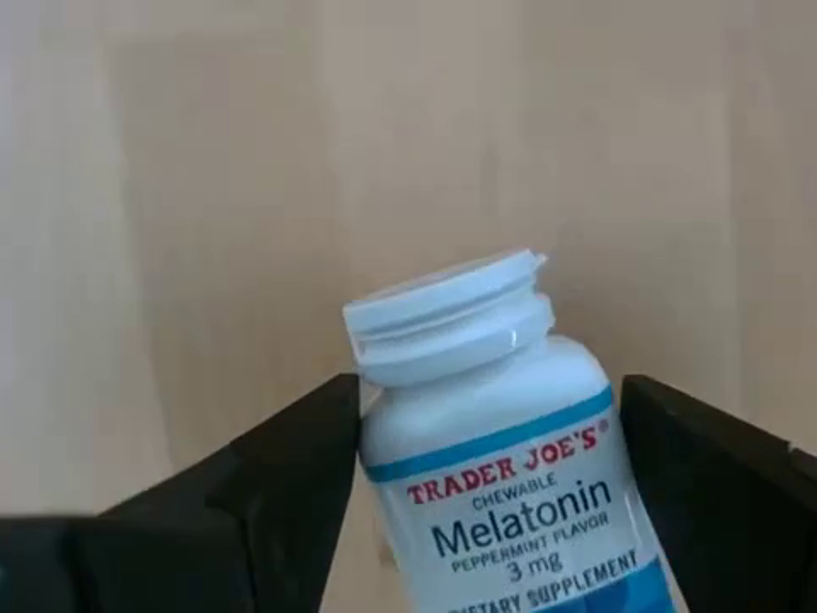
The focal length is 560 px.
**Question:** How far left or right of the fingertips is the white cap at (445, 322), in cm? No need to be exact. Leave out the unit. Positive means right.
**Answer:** -1

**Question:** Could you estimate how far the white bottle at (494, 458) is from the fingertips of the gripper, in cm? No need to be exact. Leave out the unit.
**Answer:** 2

